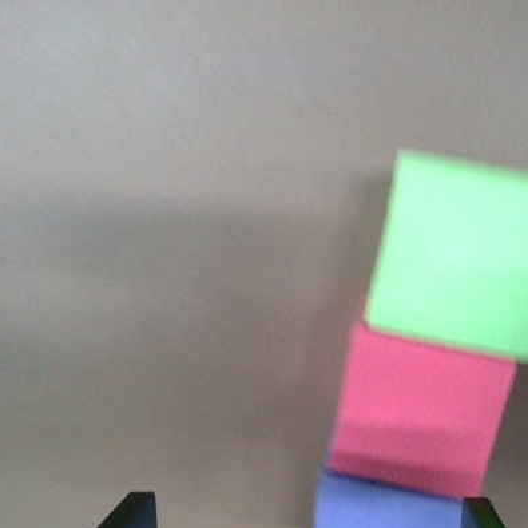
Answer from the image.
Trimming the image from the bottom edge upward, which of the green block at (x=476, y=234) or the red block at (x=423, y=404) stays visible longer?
the green block
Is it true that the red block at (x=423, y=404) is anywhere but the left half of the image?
yes
